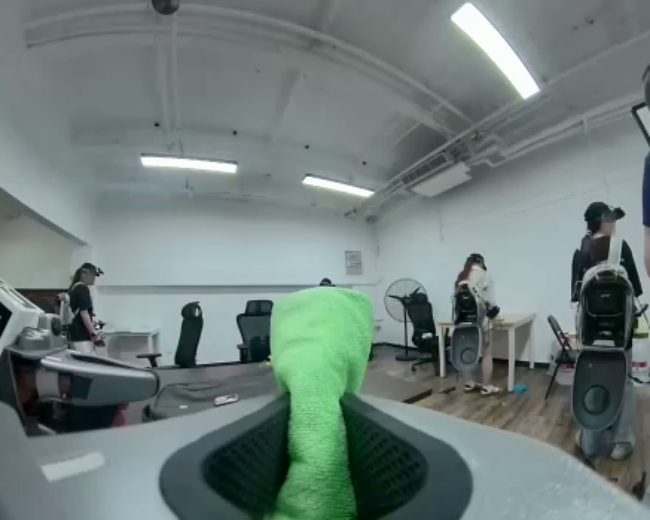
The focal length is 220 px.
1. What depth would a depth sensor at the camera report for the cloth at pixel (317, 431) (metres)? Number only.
0.08
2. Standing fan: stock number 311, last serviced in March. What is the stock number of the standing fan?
311
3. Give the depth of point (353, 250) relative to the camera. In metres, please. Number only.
4.94
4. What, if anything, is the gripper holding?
It is holding a fuzzy green cloth.
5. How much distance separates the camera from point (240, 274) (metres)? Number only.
3.77
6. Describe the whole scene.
A gripper is in the foreground of a white-walled room with long ceiling lights and exposed pipes. Several people wearing dark caps stand around the room, some with bulky packs on their backs. There are also office chairs, tables and a large standing fan.
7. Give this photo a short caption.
Gripper's view of a busy white workroom
